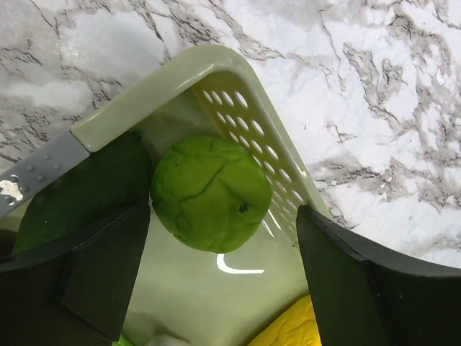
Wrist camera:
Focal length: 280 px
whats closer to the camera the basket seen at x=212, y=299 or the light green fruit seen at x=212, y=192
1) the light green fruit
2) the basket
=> 1
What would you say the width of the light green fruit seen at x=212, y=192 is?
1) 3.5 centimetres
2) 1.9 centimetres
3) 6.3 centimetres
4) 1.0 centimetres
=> 3
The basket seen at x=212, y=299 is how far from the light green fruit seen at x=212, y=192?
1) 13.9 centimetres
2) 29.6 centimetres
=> 1
